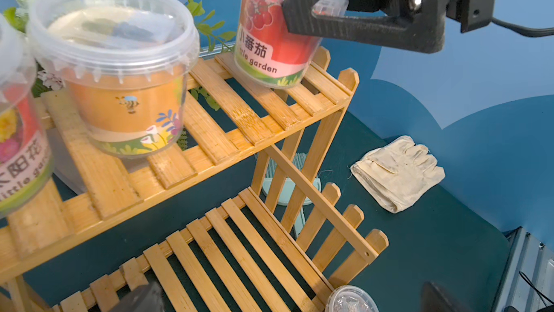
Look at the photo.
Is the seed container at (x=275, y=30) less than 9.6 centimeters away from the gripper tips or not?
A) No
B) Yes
A
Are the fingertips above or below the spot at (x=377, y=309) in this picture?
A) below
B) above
B
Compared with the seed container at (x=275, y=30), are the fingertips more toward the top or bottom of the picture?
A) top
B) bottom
B
